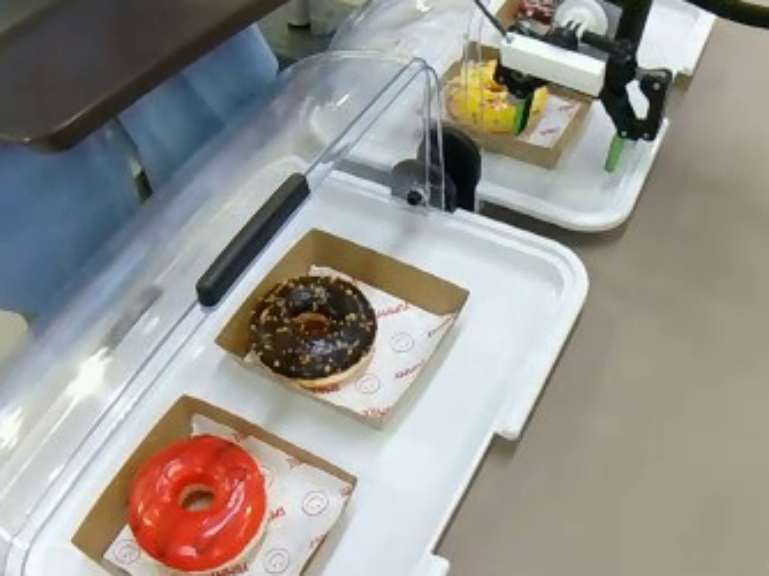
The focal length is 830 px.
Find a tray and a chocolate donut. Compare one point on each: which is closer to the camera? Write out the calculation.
Tray: pixel (74, 44), depth: about 50.6 cm
Chocolate donut: pixel (316, 326), depth: about 58.9 cm
Comparison: 50.6 < 58.9
Answer: tray
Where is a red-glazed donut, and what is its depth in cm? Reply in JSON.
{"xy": [199, 498], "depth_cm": 50.9}
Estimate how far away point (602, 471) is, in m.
0.57
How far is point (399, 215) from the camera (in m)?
0.68
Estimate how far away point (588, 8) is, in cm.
56.3
